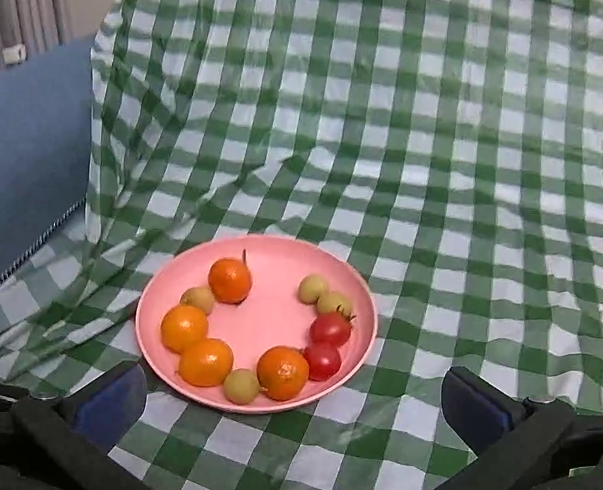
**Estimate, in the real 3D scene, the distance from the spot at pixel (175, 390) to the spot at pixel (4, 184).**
roughly 24.4 centimetres

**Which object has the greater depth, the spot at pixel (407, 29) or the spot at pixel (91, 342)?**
the spot at pixel (407, 29)

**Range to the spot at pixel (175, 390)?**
roughly 32.5 centimetres

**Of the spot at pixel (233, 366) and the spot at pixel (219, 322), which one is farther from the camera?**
the spot at pixel (219, 322)

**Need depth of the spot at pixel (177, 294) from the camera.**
roughly 42.1 centimetres

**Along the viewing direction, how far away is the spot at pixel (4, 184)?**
roughly 38.1 centimetres

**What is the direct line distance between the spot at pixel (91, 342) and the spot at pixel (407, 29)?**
roughly 55.5 centimetres

